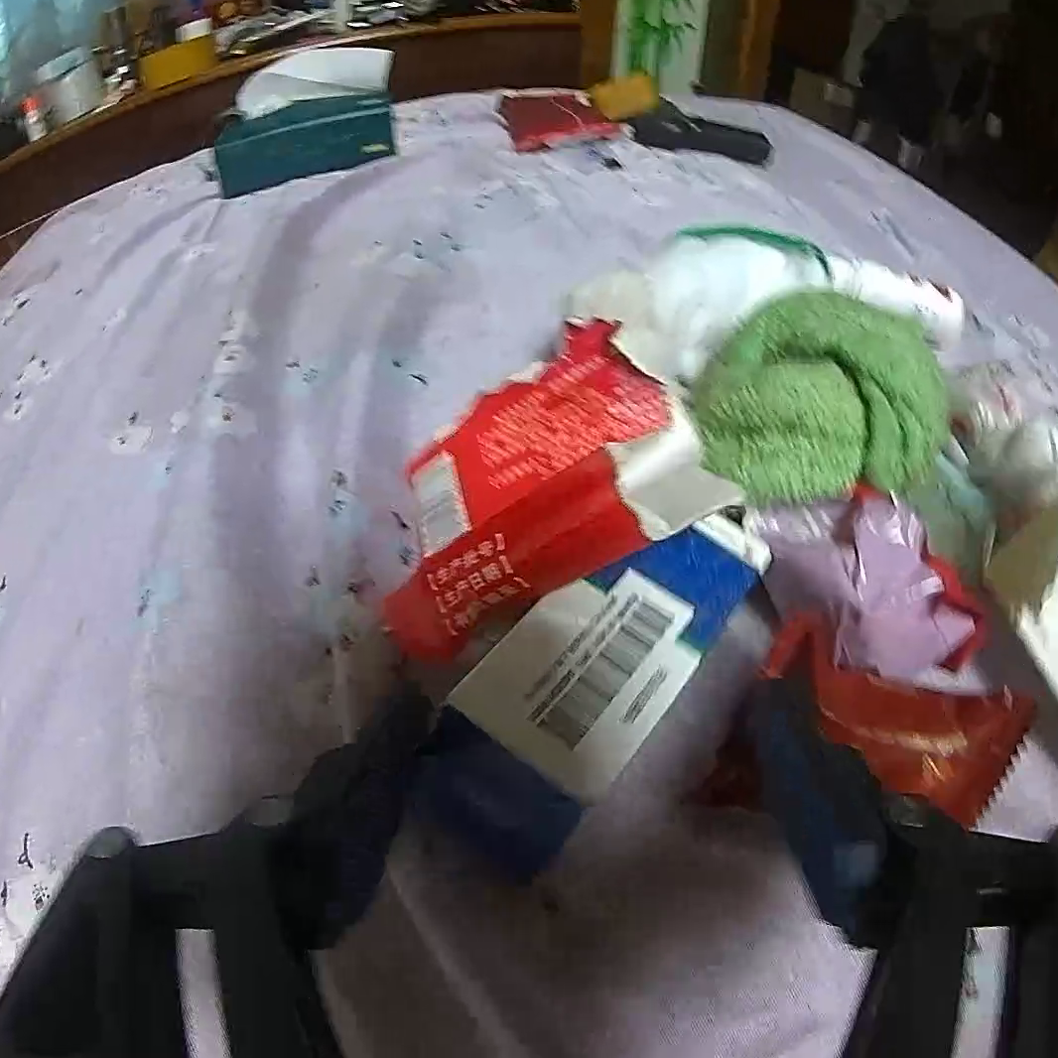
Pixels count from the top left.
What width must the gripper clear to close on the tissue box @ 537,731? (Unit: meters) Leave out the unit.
0.034

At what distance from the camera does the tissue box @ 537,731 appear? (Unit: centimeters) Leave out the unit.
11.0

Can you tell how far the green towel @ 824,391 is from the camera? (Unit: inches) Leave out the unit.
5.3

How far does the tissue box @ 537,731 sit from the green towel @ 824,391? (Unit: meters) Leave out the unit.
0.099

